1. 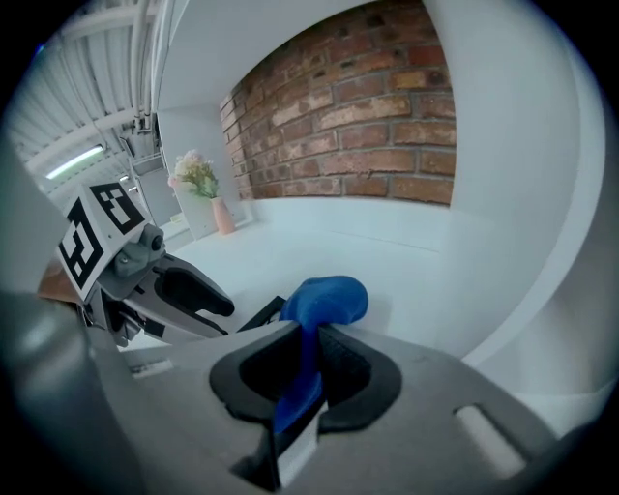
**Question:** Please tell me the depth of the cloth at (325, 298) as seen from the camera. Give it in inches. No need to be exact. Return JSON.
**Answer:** {"result_in": 4}

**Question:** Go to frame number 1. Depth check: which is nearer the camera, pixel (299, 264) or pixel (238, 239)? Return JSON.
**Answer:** {"result": "pixel (299, 264)"}

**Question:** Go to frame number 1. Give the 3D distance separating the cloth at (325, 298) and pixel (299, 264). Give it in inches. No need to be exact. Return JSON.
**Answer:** {"result_in": 6}

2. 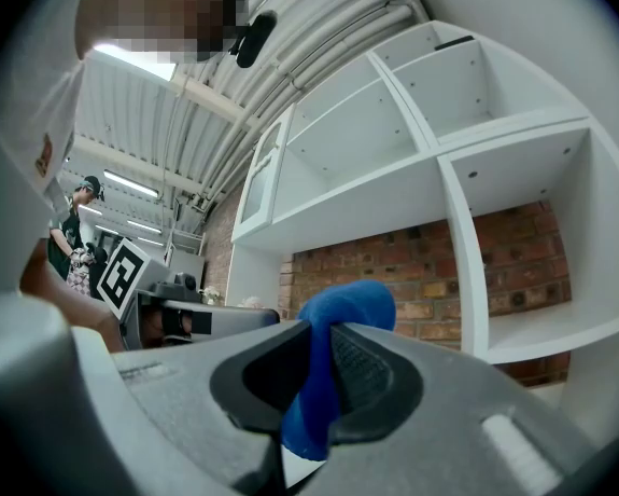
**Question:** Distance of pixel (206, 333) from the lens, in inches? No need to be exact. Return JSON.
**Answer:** {"result_in": 5}

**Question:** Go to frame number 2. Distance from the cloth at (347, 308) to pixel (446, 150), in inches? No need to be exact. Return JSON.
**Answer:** {"result_in": 10}

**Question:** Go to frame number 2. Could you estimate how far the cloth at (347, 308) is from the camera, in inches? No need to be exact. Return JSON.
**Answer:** {"result_in": 4}

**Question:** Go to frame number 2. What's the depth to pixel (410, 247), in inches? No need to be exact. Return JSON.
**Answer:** {"result_in": 18}

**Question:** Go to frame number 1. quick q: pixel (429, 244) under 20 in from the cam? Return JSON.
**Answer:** {"result": true}

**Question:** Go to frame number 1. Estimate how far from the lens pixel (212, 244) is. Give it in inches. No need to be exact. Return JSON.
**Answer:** {"result_in": 16}

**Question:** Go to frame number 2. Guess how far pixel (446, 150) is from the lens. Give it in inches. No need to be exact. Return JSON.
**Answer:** {"result_in": 6}

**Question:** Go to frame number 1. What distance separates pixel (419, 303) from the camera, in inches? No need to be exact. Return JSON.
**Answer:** {"result_in": 6}

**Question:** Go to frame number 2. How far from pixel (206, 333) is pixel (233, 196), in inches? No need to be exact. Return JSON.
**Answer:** {"result_in": 101}

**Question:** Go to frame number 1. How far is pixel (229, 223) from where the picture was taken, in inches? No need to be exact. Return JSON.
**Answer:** {"result_in": 18}

